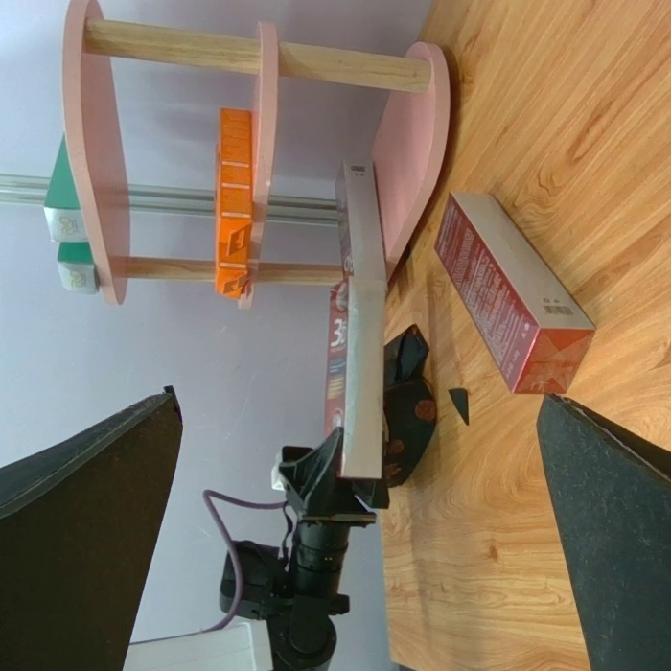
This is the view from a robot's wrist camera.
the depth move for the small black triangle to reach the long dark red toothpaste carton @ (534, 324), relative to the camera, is closer
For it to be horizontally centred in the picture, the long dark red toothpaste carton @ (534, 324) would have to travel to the left.
